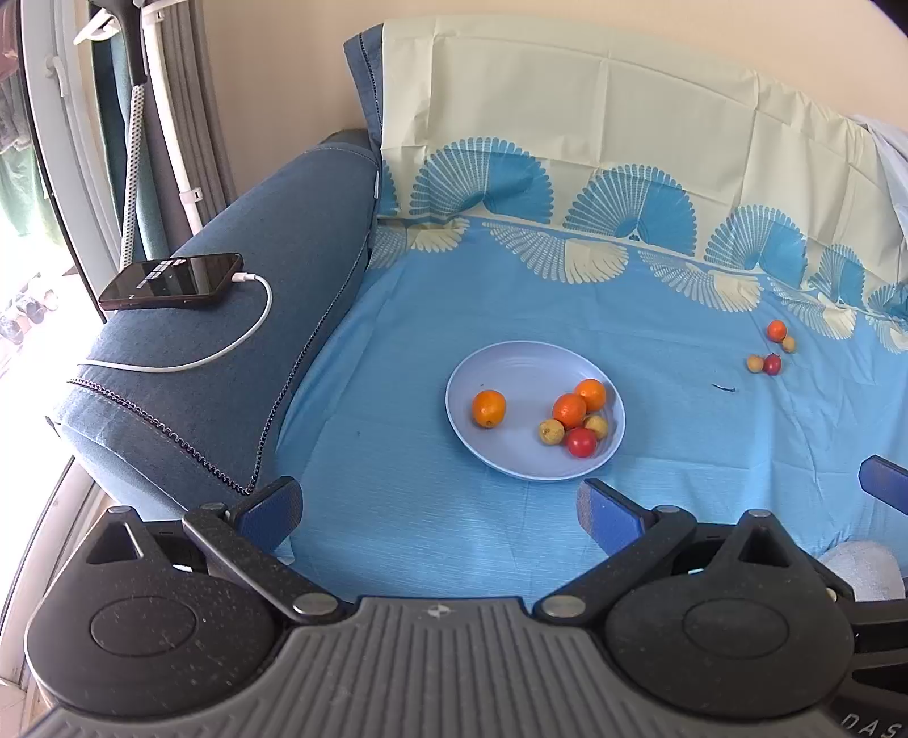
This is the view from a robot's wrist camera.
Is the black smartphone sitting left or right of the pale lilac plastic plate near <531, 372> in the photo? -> Left
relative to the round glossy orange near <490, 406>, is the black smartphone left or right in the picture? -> Left
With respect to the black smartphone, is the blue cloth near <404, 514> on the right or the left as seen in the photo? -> Right
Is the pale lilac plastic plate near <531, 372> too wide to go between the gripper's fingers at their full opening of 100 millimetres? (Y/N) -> Y
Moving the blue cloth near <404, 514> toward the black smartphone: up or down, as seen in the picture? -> Up
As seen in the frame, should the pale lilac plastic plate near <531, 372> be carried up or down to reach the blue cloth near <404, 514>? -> Down
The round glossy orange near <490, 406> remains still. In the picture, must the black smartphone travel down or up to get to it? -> Down
